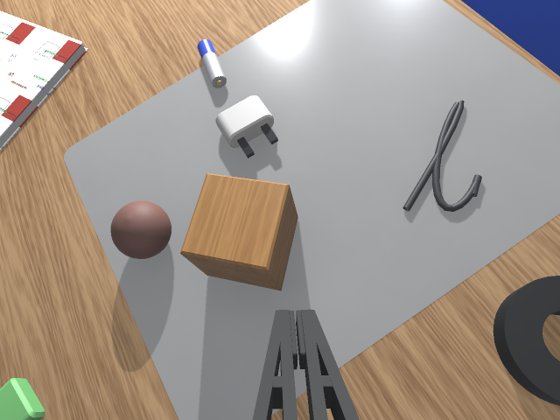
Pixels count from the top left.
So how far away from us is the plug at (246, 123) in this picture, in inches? ~12.5 inches
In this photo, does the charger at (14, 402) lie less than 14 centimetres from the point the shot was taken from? nope
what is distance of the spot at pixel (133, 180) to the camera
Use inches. ~13.2 inches
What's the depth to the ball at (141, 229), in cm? ~27.0 centimetres
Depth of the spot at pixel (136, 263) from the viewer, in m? ~0.303 metres
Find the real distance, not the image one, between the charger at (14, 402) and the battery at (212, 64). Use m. ~0.299 metres
